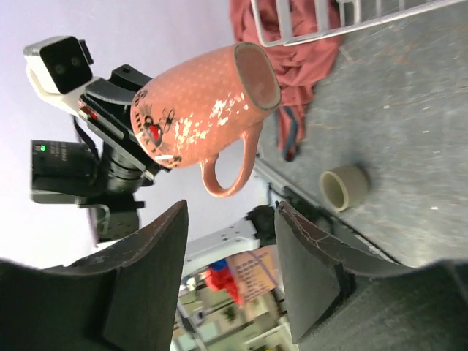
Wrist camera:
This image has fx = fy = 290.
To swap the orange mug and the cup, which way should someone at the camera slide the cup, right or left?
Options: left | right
left

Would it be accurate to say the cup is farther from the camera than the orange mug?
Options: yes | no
yes

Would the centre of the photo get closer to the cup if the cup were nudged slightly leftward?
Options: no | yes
yes

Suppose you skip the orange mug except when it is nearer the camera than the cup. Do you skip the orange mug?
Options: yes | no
no

